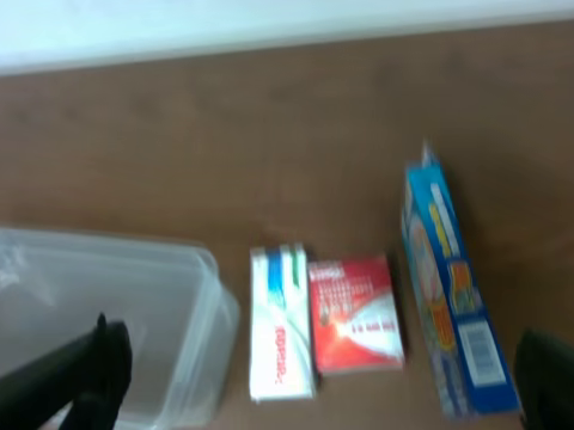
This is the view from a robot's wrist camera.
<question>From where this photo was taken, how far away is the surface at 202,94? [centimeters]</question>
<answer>The distance between the lens and the surface at 202,94 is 52.2 centimeters.</answer>
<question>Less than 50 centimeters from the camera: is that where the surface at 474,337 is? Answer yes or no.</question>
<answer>yes</answer>
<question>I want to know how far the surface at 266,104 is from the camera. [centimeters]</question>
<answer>In this image, the depth of the surface at 266,104 is roughly 48.9 centimeters.</answer>
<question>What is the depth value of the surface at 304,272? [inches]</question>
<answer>Looking through the camera, the surface at 304,272 is about 13.7 inches away.</answer>
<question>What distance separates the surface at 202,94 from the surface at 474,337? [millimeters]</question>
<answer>Measured in 3D, the distance from the surface at 202,94 to the surface at 474,337 is 439 millimeters.</answer>
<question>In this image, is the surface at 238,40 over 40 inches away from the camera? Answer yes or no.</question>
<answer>no</answer>
